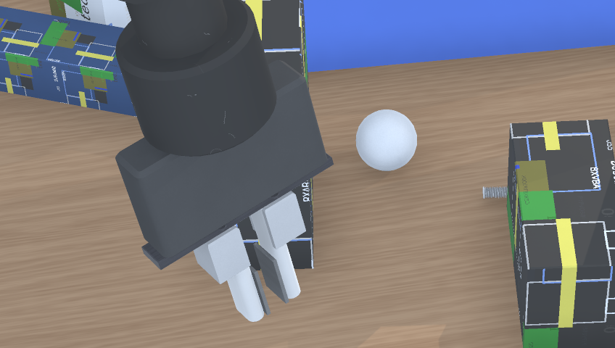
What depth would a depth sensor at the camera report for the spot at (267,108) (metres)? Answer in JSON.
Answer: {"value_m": 1.01}
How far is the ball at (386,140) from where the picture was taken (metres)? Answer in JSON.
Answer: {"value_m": 1.29}
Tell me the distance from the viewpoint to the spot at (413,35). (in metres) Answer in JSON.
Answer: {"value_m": 1.37}
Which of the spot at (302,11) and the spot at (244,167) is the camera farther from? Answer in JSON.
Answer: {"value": "spot at (302,11)"}
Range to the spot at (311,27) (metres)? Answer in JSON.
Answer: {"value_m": 1.35}
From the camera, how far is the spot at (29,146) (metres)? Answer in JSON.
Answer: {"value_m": 1.35}
